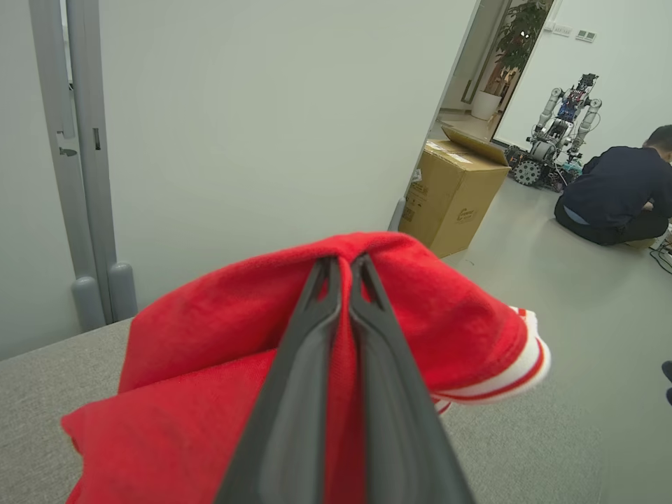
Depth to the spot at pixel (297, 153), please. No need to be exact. ~74 centimetres
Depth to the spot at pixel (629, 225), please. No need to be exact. ~172 centimetres
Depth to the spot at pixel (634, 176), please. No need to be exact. ~156 centimetres
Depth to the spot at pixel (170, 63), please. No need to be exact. ~48 centimetres
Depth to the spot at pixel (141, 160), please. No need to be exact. ~51 centimetres
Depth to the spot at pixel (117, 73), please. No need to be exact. ~43 centimetres
